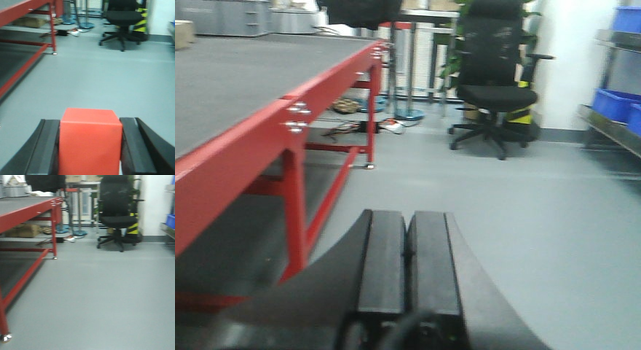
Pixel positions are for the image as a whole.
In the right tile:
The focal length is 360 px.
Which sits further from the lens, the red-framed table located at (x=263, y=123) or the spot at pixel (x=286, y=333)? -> My answer is the red-framed table located at (x=263, y=123).
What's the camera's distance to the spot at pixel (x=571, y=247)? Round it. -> 162 cm, roughly.
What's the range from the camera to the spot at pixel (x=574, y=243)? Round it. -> The depth is 165 cm.
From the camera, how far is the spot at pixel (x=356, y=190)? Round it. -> Looks like 206 cm.
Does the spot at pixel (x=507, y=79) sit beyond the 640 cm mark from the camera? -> No.
